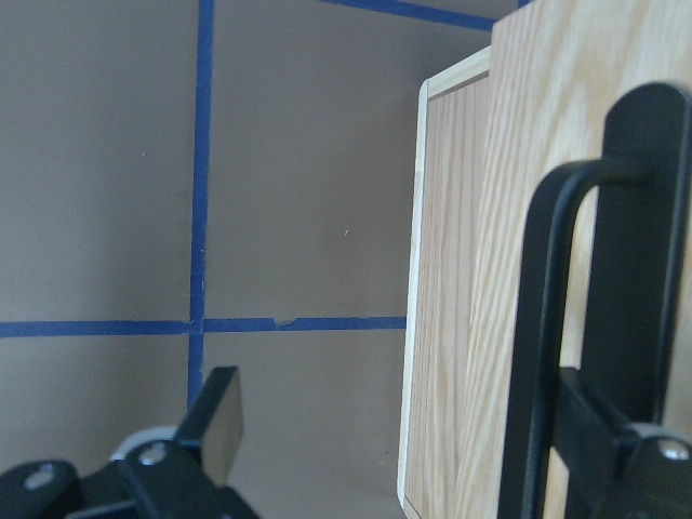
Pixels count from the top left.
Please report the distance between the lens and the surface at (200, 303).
~35.5 cm

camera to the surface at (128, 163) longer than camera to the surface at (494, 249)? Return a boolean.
True

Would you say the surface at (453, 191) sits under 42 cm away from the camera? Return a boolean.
True

